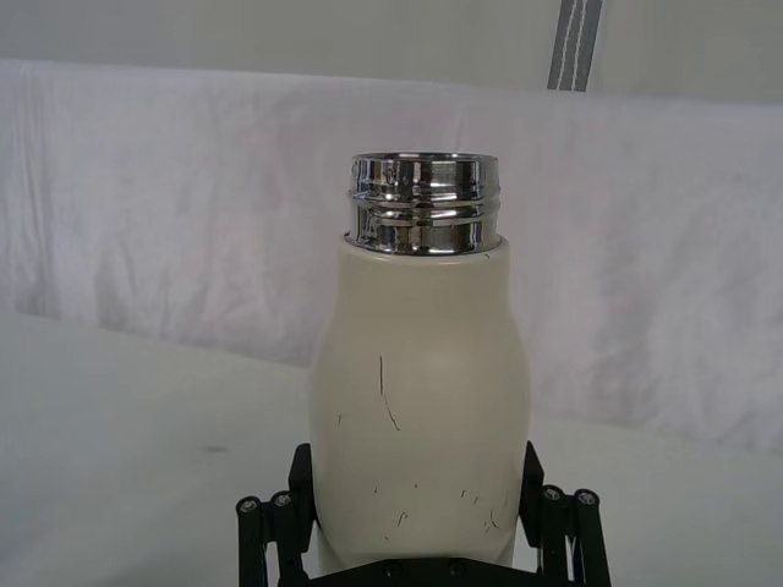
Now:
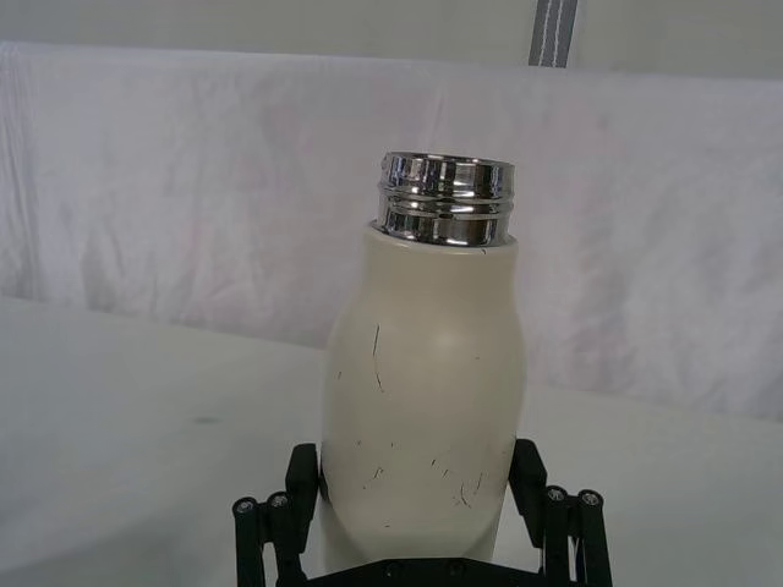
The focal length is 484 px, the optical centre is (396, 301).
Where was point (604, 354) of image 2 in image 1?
[625, 384]
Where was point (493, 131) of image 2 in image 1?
[512, 154]
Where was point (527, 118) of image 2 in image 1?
[548, 141]
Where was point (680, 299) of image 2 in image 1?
[706, 329]
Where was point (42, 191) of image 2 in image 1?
[57, 208]
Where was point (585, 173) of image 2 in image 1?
[607, 198]
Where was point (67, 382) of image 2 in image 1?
[74, 405]
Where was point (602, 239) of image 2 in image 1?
[624, 266]
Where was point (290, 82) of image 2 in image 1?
[306, 103]
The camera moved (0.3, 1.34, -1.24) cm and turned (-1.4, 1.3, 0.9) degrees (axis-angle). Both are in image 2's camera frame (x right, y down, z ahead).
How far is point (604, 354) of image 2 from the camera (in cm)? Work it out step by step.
Same point in image 1: (625, 384)
Lens distortion: small
Corrected for the turn = (625, 384) rotated by (1.4, -1.3, -0.9) degrees = (612, 368)
Parallax in y = 368 - 354 = 14 px
Pixels from centre = 368 - 301 = 67 px
Depth = (focal length · move down - pixels from centre · move ahead) / parallax = (484 · 1.34 - 67 · (-1.24)) / 14 = (648.56 - (-83.08)) / 14 = 731.64 / 14 = 52.3 cm
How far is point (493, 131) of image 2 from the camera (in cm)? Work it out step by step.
Same point in image 1: (512, 154)
Lens distortion: small
Corrected for the turn = (512, 154) rotated by (1.4, -1.3, -0.9) degrees = (499, 140)
Parallax in y = 140 - 131 = 9 px, too small to triangulate
Estimated depth ≈ 48.9 cm
